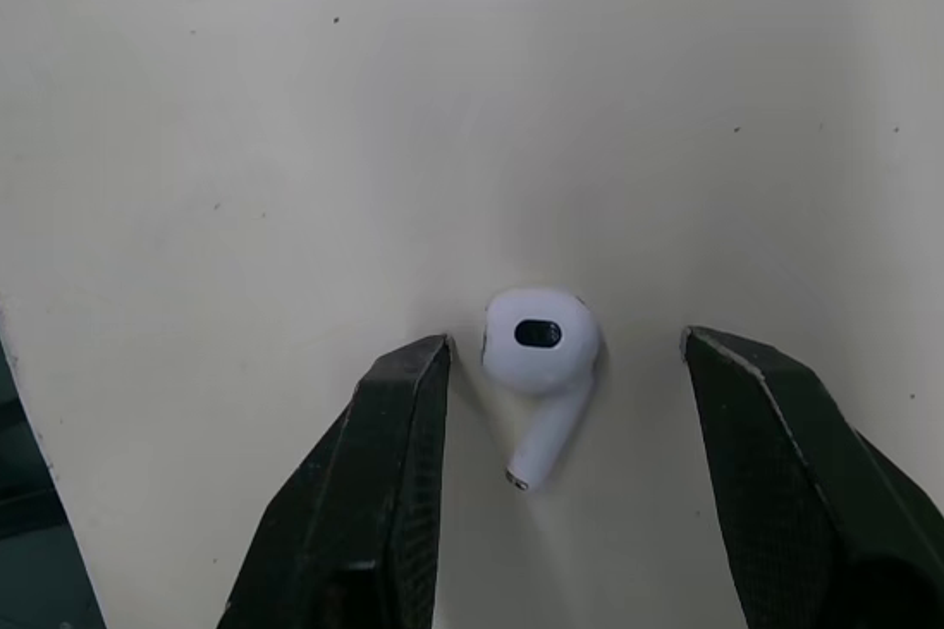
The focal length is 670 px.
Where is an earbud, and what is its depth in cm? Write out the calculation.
Pixel: (542, 339)
Edge pixels: (526, 489), (547, 289)
Size in the image = √((547 − 526)² + (489 − 289)²) = 201 px
Real size ≈ 3.3 cm
Depth = focal length × real size / size in the image = 670 × 3.3 / 201 = 11.0 cm
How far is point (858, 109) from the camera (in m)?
0.110
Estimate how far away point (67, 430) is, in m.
0.119
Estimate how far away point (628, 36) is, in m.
0.107
